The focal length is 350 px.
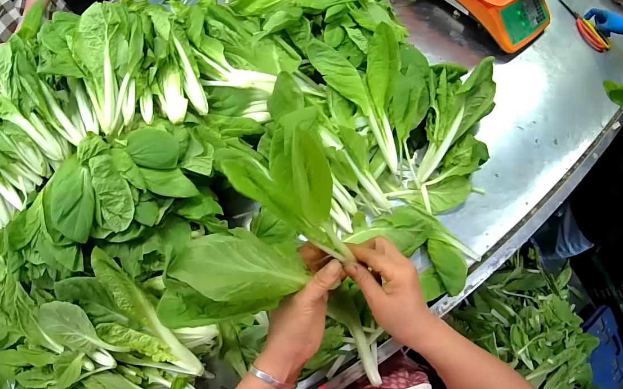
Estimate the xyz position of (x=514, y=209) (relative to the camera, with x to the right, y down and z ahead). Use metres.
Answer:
(0.313, 0.011, 0.471)

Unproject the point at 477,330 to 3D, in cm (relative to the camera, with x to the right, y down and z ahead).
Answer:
(36.3, 27.5, 64.0)

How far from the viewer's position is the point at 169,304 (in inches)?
11.60

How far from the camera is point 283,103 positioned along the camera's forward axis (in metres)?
0.446

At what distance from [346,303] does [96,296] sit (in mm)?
312

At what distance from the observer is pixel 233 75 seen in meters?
0.462

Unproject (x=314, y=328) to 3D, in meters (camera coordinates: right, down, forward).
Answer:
(0.004, 0.140, 0.343)

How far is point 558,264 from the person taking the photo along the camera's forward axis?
3.845 ft

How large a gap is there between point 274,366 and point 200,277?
0.130m

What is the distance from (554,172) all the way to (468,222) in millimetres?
204

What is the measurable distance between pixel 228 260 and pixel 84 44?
0.351 meters

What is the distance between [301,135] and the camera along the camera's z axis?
0.891 ft

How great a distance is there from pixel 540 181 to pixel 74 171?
0.680 meters

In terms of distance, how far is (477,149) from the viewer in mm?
480

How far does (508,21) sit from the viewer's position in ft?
1.729

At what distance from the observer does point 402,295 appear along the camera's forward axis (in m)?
0.328

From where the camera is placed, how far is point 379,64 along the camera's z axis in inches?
18.62

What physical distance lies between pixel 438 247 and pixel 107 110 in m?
0.469
